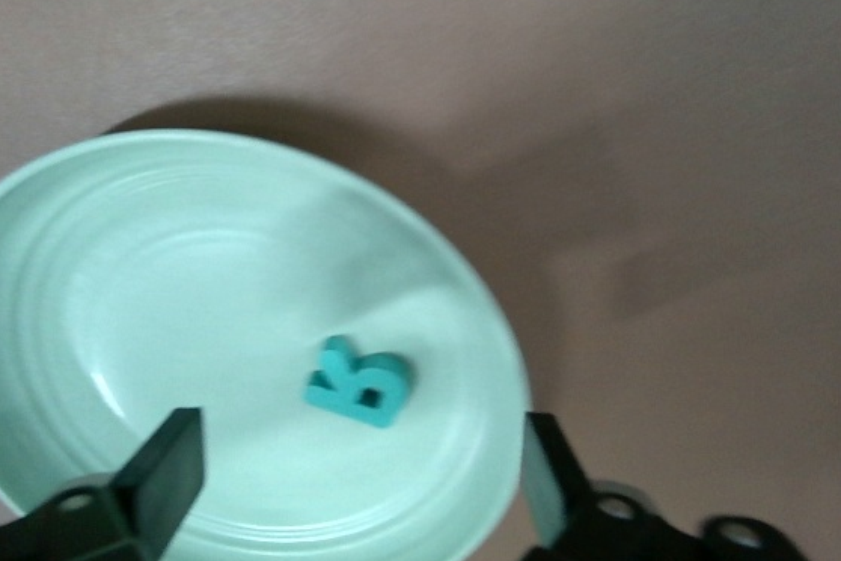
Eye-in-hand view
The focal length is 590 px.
Tool tip moves 7 cm along its heading. Still short of the pale mint plate at (97, 294) afterwards?
1. Yes 2. No
=> 2
What is the lateral distance, with direction, from the gripper tips to the pale mint plate at (97, 294)?
1. left: 9.7 cm 2. right: 9.7 cm
=> 1
